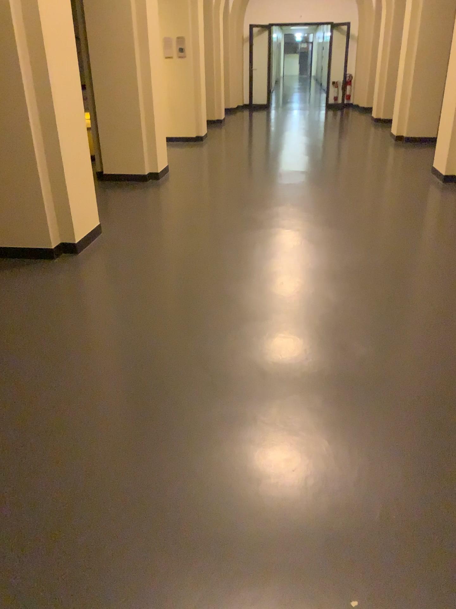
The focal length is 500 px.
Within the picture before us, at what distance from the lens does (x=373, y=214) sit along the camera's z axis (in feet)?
15.6

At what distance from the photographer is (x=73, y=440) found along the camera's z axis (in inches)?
79.5

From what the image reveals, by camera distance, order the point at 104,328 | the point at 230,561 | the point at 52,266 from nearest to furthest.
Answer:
the point at 230,561 < the point at 104,328 < the point at 52,266

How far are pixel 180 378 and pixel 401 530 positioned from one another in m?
1.17

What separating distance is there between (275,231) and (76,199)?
167cm

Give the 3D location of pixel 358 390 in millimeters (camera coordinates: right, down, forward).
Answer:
(603, 422, 2307)

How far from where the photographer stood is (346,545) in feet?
5.18

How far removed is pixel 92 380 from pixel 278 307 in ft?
4.01

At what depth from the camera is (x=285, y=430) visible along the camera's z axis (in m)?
2.07

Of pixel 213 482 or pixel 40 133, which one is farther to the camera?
pixel 40 133

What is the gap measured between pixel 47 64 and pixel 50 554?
10.2 feet

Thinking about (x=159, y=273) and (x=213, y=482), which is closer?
(x=213, y=482)

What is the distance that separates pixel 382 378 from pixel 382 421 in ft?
1.07

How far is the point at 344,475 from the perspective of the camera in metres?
1.84

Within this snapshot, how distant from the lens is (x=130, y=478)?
1.84m

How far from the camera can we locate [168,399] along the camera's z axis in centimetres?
226

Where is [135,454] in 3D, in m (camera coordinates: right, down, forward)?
(-0.35, 0.60, 1.95)

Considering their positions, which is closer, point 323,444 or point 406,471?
point 406,471

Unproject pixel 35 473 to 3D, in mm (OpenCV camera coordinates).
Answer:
(-707, 648, 1861)

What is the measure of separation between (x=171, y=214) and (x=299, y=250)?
1.46m

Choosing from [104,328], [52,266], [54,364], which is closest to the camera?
[54,364]

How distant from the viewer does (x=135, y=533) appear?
1.62 metres

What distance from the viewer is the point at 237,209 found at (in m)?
4.90
